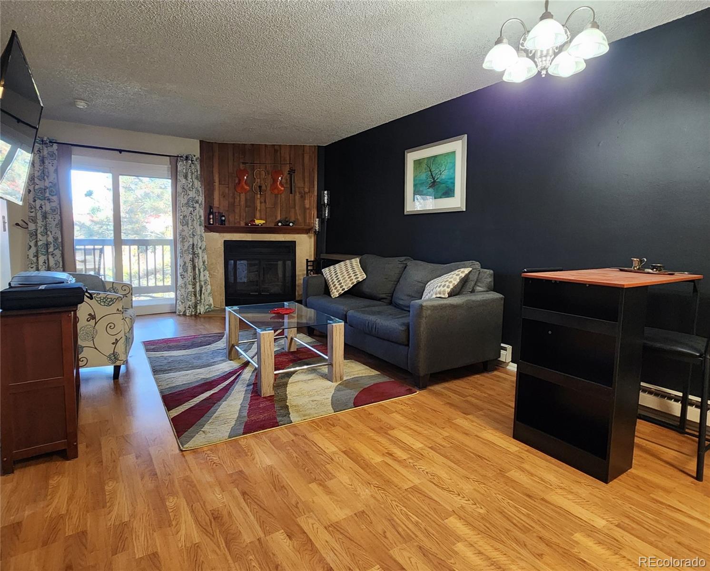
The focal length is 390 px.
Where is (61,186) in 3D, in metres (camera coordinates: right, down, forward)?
(-3.54, -1.20, 4.66)

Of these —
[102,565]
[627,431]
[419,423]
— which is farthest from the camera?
[419,423]

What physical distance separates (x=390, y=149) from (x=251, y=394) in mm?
3253

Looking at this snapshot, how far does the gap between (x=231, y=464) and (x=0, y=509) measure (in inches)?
34.6

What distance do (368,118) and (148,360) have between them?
344 centimetres

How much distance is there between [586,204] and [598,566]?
2.30m

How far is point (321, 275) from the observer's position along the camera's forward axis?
15.0ft

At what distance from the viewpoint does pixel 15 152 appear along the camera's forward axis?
2152 millimetres

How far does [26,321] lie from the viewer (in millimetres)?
1754

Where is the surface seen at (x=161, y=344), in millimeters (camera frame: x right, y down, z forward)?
(-1975, 600, 3947)

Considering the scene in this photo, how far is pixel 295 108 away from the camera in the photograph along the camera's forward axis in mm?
4137

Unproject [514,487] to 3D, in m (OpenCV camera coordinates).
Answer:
(0.72, 0.91, 1.73)

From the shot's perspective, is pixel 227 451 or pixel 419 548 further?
pixel 227 451

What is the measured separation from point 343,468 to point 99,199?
195 inches

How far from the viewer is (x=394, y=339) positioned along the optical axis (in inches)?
117

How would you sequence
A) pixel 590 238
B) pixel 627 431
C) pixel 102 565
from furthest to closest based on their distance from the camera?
pixel 590 238 → pixel 627 431 → pixel 102 565

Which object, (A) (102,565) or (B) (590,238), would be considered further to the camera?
(B) (590,238)

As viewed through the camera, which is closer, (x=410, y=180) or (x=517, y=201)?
(x=517, y=201)

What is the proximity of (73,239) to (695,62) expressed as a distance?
239 inches

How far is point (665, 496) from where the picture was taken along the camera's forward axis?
5.49ft

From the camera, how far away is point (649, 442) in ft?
7.03

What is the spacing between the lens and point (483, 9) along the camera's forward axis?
229cm

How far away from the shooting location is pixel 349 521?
1.52 meters
